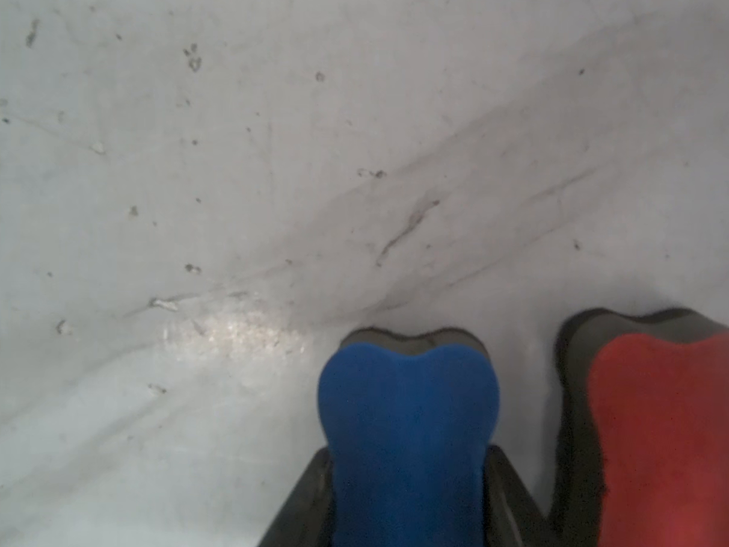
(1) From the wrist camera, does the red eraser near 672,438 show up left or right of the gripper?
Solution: Right
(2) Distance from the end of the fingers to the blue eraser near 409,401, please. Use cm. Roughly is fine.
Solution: About 3cm
